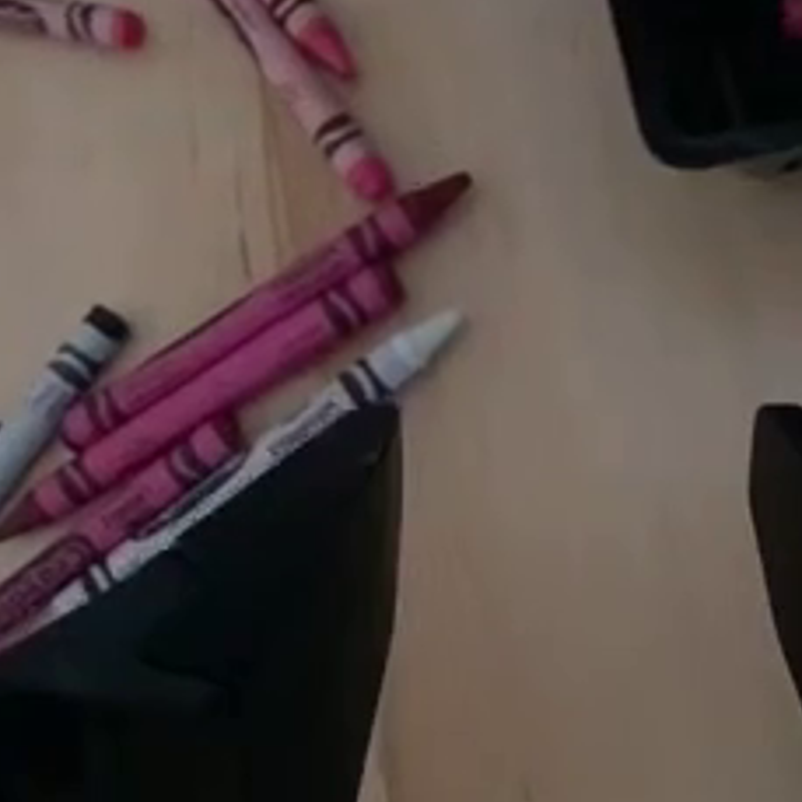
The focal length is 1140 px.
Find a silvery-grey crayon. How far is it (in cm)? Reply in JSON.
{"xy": [386, 372], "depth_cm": 20.3}
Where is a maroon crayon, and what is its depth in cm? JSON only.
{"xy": [75, 551], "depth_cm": 20.9}
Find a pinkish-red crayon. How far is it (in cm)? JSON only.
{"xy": [362, 295], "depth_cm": 20.8}
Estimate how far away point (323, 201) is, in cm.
22.2
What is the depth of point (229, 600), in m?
0.067
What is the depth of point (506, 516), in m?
0.198
